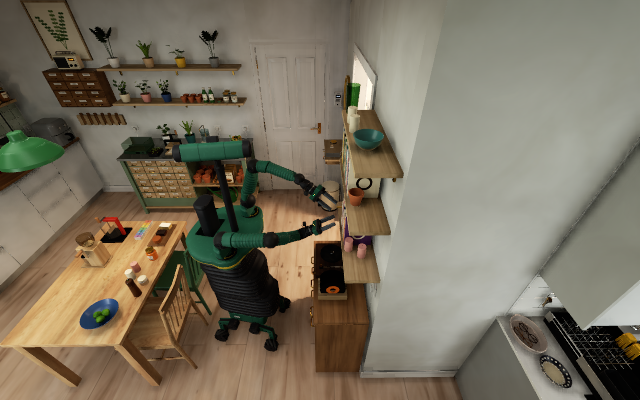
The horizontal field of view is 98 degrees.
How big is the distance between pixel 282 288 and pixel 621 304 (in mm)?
2477

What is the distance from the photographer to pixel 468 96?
902mm

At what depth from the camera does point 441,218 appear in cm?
122.7

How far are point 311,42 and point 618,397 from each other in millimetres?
3529

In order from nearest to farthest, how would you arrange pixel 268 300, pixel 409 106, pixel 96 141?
pixel 409 106 → pixel 268 300 → pixel 96 141

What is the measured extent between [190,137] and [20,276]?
92.97 inches

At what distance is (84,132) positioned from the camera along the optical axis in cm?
371.0

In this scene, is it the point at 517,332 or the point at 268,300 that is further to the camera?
the point at 268,300

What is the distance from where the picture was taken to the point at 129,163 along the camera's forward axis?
3415mm

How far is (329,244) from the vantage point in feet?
7.458

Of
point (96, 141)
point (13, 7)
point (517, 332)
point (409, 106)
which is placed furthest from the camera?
point (96, 141)

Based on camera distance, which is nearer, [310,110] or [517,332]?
[517,332]

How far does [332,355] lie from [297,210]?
2.139 m

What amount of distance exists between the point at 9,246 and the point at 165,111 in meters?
2.149

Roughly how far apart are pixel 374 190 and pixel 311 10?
2412 millimetres

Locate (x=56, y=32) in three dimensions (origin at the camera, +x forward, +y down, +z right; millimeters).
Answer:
(2995, -1799, -2831)

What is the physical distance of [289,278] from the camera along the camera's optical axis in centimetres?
303.3

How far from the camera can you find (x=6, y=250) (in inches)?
113.26

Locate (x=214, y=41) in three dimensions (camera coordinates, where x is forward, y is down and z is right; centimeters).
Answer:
(307.5, -174.8, -116.4)

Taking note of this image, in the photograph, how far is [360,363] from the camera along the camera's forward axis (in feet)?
7.230

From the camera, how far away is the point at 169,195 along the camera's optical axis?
12.241 feet

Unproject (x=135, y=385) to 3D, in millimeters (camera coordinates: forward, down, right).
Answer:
(2226, 1481, -1473)
